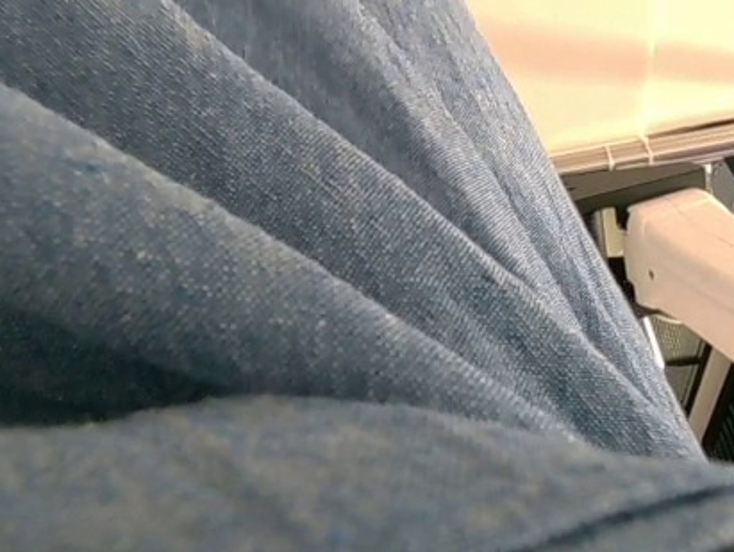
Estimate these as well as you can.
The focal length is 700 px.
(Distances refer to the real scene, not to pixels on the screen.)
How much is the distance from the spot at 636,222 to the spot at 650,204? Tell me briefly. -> Around 18mm.
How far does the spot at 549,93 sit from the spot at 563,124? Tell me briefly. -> Looks like 51mm.
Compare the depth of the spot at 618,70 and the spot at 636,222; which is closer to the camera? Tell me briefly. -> Going with the spot at 636,222.
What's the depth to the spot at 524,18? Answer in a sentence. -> Its depth is about 766mm.
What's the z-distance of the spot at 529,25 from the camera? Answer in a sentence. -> I'd estimate 773mm.
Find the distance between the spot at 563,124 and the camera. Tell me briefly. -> Roughly 870mm.
